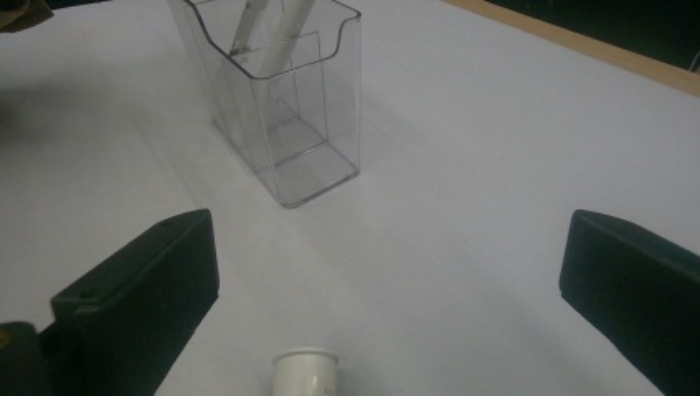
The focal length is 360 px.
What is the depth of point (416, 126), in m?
0.281
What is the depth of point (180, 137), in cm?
27.2
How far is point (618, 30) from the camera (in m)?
1.587
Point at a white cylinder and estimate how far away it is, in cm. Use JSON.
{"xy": [304, 367], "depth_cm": 13.3}
